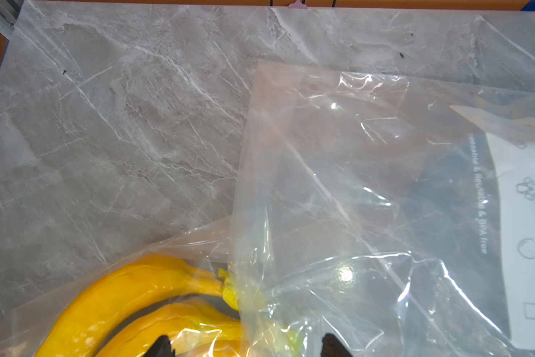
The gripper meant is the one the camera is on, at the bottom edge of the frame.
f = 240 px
my fingertips and the bananas at pixel (118, 298), less than 300 millimetres apart? Answer yes or no.

yes

Tool tip moves 50 millimetres along its heading. Still short of the zip-top bag at pixel (194, 238) afterwards? Answer yes or no.

yes

Looking at the image, how far left or right of the fingertips is the zip-top bag at pixel (194, 238)? Tell me briefly.

For the zip-top bag at pixel (194, 238): 49 millimetres left.

